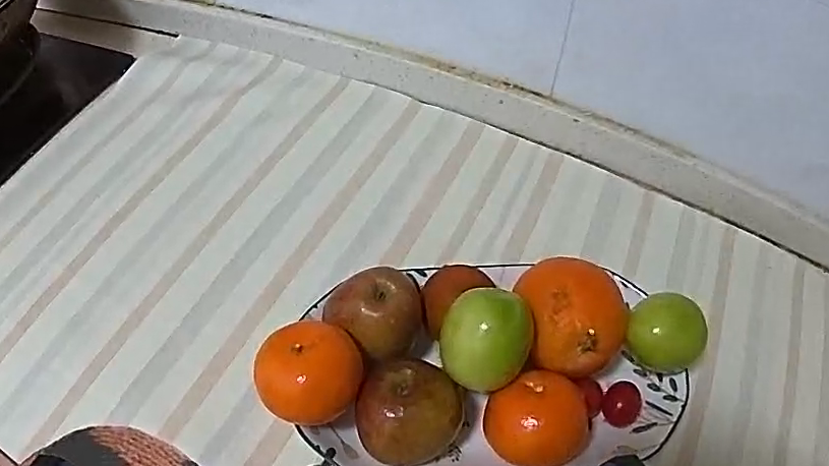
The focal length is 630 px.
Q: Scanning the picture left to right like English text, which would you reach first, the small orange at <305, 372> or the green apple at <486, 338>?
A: The small orange
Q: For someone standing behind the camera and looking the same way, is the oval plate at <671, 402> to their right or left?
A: Right
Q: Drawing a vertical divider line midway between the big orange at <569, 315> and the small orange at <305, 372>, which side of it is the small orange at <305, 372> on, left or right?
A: Left
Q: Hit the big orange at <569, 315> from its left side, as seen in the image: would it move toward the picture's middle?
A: No
